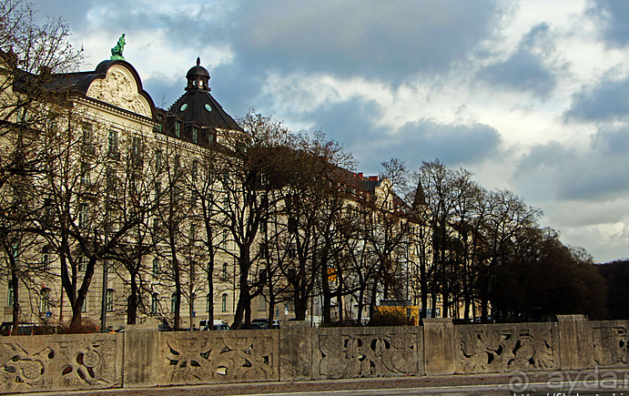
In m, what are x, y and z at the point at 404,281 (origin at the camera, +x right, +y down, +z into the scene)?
(5.98, 5.56, 43.98)

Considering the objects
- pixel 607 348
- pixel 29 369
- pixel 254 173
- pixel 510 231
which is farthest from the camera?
pixel 510 231

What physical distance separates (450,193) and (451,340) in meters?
34.1

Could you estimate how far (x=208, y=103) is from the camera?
7106 centimetres

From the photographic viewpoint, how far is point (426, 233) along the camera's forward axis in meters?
49.8

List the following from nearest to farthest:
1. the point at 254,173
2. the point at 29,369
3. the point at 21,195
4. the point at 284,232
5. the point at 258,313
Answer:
the point at 29,369 → the point at 21,195 → the point at 254,173 → the point at 284,232 → the point at 258,313

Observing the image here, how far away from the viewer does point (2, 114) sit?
21241mm

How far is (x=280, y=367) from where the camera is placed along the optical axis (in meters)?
15.7

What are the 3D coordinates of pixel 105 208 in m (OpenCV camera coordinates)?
(-9.10, 0.43, 28.87)

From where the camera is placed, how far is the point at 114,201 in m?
28.9

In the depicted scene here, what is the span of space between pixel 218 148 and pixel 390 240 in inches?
538

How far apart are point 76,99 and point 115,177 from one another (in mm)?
5270

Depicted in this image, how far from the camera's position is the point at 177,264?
32.6 metres

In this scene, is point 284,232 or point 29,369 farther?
point 284,232

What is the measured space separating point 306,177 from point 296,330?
17.9 metres

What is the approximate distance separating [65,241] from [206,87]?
167 ft

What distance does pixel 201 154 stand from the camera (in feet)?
116

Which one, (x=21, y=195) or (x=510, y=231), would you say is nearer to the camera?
(x=21, y=195)

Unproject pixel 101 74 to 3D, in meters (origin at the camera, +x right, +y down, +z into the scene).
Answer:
(-15.17, -8.82, 47.23)

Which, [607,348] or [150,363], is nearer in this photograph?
[150,363]

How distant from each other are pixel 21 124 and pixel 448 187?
35.0 meters

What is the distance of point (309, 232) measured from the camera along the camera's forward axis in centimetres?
3443

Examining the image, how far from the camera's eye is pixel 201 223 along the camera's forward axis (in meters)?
39.1
